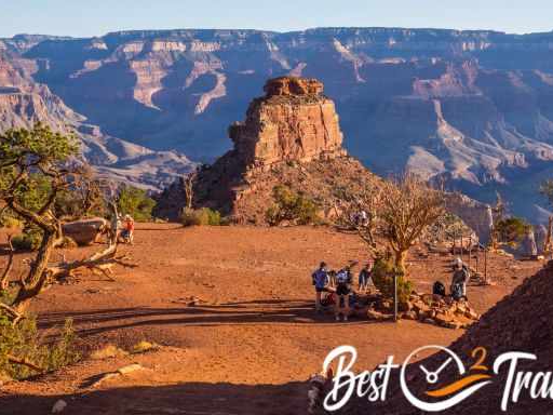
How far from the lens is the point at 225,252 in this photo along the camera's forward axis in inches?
1293

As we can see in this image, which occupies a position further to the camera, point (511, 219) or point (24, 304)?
point (511, 219)

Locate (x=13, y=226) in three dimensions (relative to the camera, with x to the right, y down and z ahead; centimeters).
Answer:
(-1272, 91, 3615)

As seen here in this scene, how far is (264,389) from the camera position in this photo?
14936mm

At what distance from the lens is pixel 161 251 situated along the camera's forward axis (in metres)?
32.5

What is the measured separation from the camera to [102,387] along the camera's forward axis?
1370cm

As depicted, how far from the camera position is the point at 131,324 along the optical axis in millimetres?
21227

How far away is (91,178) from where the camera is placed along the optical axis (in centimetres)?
1749

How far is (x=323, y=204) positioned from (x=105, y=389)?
1885 inches

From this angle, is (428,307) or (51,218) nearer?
(51,218)

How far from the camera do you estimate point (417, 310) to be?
22900 mm

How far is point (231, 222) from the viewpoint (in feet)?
172

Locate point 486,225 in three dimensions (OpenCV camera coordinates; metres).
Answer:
(21.68, 1.84, 77.38)

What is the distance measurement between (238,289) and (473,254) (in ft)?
46.1

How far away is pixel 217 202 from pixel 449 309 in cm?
4219

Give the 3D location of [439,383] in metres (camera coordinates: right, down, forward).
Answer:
(2.52, 2.72, 11.62)

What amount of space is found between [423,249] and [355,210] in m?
11.9

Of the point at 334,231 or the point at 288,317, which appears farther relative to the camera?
the point at 334,231

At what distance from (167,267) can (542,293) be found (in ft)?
62.5

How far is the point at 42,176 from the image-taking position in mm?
16673

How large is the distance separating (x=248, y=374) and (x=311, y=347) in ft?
10.3

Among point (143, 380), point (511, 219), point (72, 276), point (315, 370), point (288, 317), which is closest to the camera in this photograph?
point (143, 380)

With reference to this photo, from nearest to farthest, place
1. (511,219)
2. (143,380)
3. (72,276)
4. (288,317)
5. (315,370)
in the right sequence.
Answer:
(143,380) < (315,370) < (288,317) < (72,276) < (511,219)
